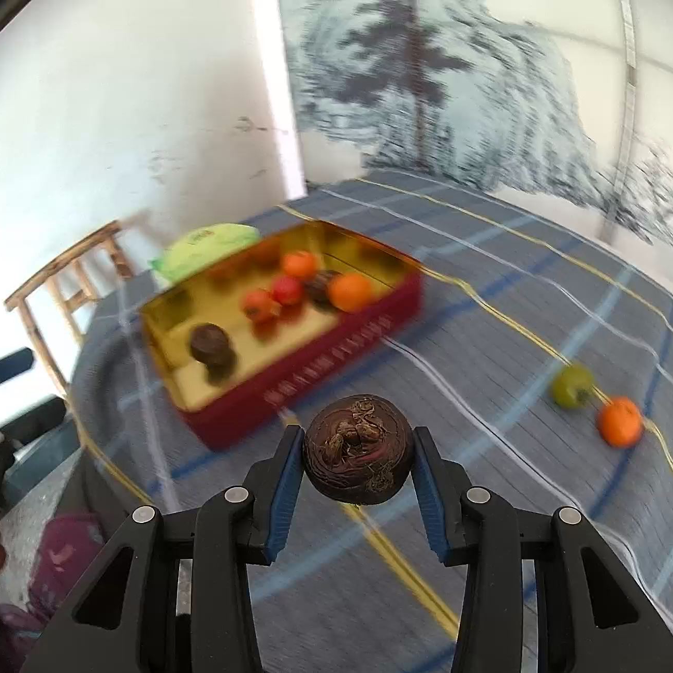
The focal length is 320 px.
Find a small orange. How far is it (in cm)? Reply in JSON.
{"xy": [349, 290], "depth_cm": 29.2}
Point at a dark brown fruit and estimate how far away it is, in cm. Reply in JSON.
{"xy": [358, 447], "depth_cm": 10.4}
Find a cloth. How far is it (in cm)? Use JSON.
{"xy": [464, 375], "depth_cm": 24.8}
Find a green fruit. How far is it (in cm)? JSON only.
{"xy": [574, 384], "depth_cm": 19.7}
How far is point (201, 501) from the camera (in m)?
0.184
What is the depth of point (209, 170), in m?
0.858
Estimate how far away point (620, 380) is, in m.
0.224
